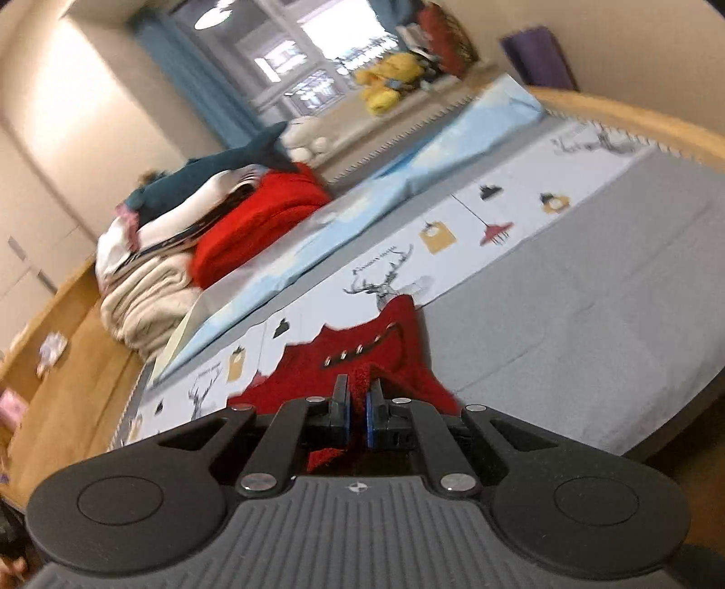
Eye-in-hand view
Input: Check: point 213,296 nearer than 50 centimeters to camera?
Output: No.
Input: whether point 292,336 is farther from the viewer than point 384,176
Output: No.
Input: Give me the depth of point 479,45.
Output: 116.8 centimeters.
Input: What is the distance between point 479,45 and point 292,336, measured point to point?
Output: 150.7 centimeters.
